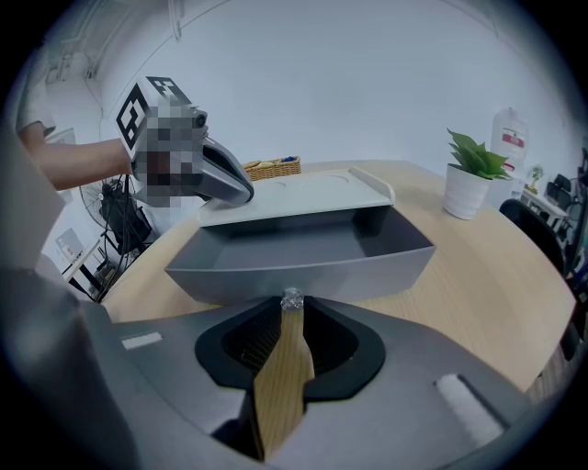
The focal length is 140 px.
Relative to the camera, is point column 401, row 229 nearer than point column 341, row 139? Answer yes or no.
yes
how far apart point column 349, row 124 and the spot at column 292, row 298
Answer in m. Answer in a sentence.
The Euclidean distance from point column 349, row 124 to the spot at column 292, row 298 measures 0.91 metres.
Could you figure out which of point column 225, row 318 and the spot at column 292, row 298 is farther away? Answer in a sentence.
Of point column 225, row 318 and the spot at column 292, row 298, the one sitting further away is the spot at column 292, row 298.
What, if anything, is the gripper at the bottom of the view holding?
The gripper is holding an object with a flat, wooden-looking handle.
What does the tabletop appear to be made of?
The tabletop appears to be made of light-coloured wood or a wood-effect laminate.
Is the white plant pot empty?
No, it holds a green plant.
